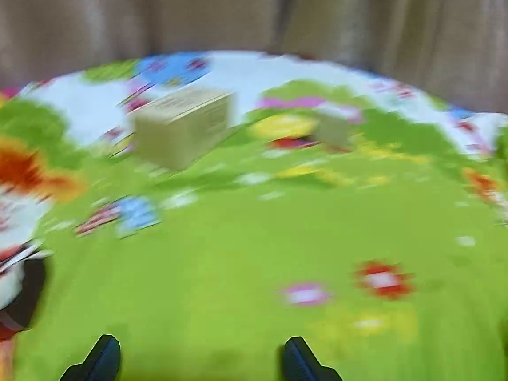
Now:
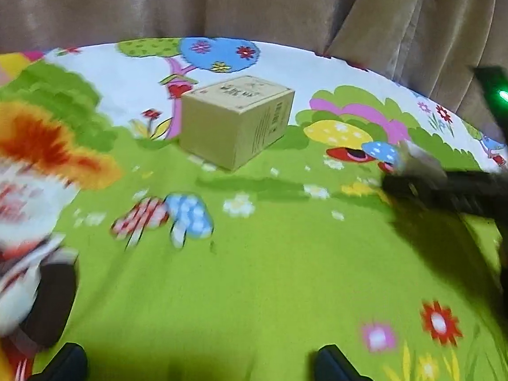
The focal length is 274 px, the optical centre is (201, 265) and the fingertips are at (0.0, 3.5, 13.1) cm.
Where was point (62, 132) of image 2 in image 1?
[37, 158]
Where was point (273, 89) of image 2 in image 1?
[208, 97]
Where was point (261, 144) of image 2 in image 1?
[208, 145]
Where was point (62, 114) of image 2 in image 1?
[36, 143]
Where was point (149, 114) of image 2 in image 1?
[113, 132]
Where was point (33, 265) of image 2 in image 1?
[16, 262]
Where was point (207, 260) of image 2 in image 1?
[152, 245]
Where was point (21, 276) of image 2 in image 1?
[8, 272]
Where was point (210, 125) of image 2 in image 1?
[152, 136]
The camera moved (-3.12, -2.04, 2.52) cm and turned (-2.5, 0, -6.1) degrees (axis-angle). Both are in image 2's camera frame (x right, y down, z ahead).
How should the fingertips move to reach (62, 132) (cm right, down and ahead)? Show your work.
Same point in image 1: (37, 158)
Lens distortion: too large to triangulate
Estimated depth ≈ 17.7 cm
Right of the camera ≈ -10.9 cm
Down from the camera ≈ -10.5 cm
From the fingertips = (right, down, depth) − fingertips = (-10.9, -10.5, 17.7) − (0.0, 3.5, 13.1) = (-10.9, -14.0, 4.6) cm
Is that point where the fingertips would close? no
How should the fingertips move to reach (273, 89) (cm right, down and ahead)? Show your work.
Same point in image 1: (208, 97)
Lens distortion: too large to triangulate
Estimated depth ≈ 18.6 cm
Right of the camera ≈ 5.9 cm
Down from the camera ≈ -14.4 cm
From the fingertips = (right, down, depth) − fingertips = (5.9, -14.4, 18.6) − (0.0, 3.5, 13.1) = (5.9, -17.9, 5.5) cm
Is that point where the fingertips would close? no
